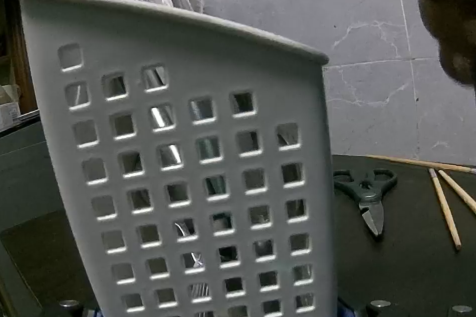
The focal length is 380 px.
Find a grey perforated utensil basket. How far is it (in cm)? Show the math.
Position in the image: (186, 125)
Endpoints: (60, 191), (331, 180)
Size in pixels = √((331 - 60)² + (191 - 180)²) = 271 px
True size ≈ 6.5 cm
Distance from the camera = focal length × true size / size in pixels = 380 × 6.5 / 271 = 9.1 cm
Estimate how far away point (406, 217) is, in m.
0.318
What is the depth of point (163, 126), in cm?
8.3
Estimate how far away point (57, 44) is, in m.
0.076
